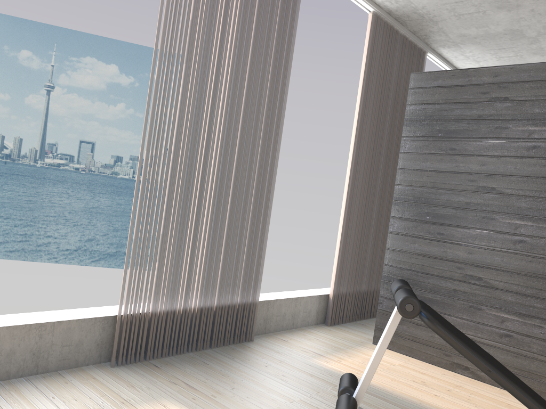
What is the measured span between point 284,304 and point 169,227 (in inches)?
54.0

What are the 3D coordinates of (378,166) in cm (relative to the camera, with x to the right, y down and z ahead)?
(97, -35, 437)

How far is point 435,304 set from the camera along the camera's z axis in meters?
3.40

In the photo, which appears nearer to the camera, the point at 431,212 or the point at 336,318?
the point at 431,212

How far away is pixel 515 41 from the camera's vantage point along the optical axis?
436 cm

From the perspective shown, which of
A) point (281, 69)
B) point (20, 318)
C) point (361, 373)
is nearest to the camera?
point (20, 318)

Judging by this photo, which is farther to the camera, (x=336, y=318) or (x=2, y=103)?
(x=2, y=103)

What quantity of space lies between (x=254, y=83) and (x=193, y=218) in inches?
38.6

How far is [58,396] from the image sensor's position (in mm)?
2137

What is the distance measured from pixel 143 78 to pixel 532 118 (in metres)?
30.6

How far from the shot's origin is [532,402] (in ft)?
5.28

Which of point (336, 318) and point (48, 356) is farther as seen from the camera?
point (336, 318)

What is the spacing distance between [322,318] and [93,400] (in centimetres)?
233

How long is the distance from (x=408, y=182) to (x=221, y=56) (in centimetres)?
171

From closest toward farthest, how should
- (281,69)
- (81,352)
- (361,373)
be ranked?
(81,352)
(361,373)
(281,69)

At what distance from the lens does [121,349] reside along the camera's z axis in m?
2.57

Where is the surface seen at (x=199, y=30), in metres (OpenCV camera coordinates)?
(-0.43, -1.00, 2.72)

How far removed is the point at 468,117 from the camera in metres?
3.36

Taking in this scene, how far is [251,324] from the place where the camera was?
10.9 feet

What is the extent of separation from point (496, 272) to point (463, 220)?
0.41m

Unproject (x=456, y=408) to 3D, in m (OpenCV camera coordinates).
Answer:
(1.03, 1.14, 2.65)

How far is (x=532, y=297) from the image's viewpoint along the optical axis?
3.00 metres

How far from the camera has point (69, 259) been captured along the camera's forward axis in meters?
30.1
